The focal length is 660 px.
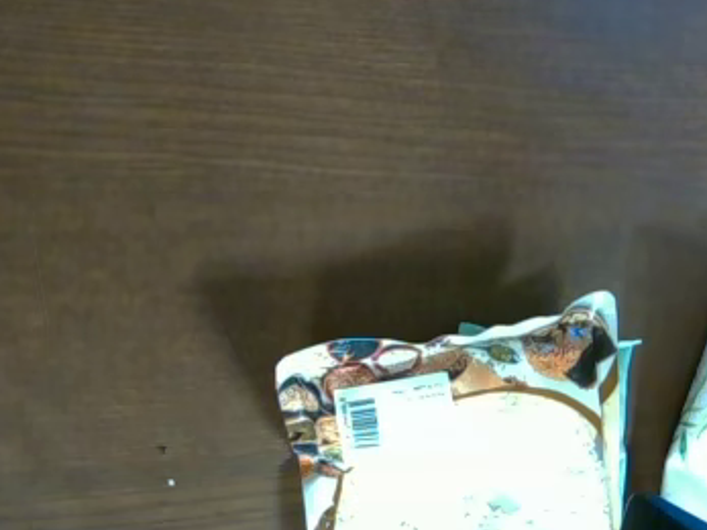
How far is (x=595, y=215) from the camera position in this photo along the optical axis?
348 mm

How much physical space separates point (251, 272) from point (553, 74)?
0.18 m

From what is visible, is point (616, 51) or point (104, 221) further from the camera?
point (616, 51)

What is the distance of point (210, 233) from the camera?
0.29m

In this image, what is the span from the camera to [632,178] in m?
0.35

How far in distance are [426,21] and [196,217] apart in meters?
0.14

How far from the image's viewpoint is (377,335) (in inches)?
12.52

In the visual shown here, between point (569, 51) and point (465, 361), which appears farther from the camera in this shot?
point (569, 51)

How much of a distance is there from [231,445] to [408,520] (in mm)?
89

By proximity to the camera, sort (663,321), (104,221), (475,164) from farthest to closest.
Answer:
(663,321), (475,164), (104,221)

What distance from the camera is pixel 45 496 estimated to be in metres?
0.28

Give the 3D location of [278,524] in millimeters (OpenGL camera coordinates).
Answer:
(-36, -124, -307)

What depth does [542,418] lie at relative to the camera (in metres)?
0.29

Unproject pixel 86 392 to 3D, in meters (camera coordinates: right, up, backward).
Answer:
(-0.118, -0.056, -0.281)

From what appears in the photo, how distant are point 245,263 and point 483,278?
11.8 centimetres

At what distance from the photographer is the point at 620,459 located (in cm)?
30.4

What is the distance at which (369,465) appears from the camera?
0.29 metres

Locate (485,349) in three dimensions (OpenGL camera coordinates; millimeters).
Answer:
(56, -36, -285)

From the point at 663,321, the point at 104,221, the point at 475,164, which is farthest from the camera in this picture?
the point at 663,321

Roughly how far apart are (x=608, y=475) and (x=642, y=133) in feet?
0.57

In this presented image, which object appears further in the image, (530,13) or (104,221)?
(530,13)

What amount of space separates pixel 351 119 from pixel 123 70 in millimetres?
104

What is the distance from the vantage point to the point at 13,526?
10.77 inches
